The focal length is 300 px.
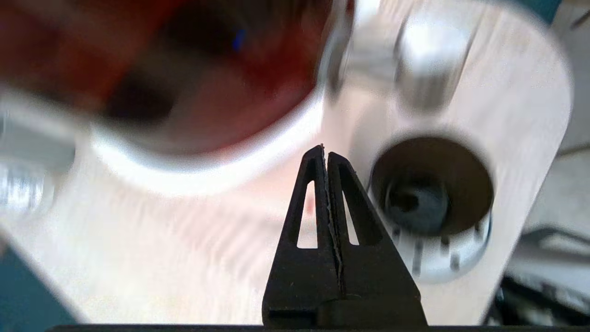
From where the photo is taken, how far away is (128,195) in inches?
19.02

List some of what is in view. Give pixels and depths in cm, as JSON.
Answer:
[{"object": "cup", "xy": [433, 184], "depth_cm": 20.6}, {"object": "tap", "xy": [426, 68], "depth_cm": 11.0}]

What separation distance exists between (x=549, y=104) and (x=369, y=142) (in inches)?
7.71

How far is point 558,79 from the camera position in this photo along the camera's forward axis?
332mm

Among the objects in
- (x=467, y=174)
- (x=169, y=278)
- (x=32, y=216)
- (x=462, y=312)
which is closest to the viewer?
(x=467, y=174)

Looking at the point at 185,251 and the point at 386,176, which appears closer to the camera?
the point at 386,176

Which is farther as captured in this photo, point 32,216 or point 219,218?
point 32,216

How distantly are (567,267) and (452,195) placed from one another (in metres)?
0.751

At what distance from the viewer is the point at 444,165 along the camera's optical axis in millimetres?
203

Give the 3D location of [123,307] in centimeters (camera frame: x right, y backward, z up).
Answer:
(-24.8, -42.8, -19.9)

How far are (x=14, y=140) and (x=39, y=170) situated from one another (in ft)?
0.289

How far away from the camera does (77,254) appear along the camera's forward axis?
48.3 cm

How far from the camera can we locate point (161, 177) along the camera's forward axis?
164mm

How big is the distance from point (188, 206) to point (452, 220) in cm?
35.8

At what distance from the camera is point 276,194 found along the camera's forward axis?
399 mm

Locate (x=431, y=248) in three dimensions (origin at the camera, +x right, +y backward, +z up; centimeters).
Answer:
(12.8, -28.4, -7.5)

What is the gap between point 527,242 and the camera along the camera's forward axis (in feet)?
2.431

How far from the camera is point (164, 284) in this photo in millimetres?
418
